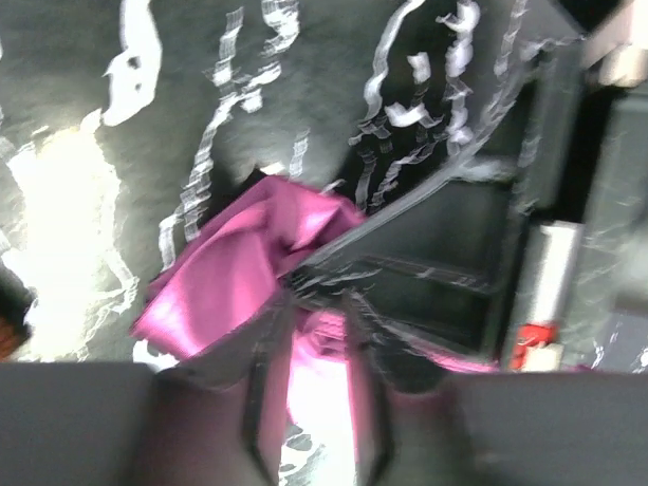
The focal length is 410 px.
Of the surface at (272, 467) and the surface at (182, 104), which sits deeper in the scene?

the surface at (182, 104)

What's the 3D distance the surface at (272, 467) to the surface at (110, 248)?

4.0 inches

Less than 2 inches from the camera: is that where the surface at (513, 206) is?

no

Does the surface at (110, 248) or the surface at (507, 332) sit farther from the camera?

the surface at (110, 248)

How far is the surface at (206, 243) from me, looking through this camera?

5.7 inches

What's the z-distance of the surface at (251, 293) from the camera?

5.6 inches

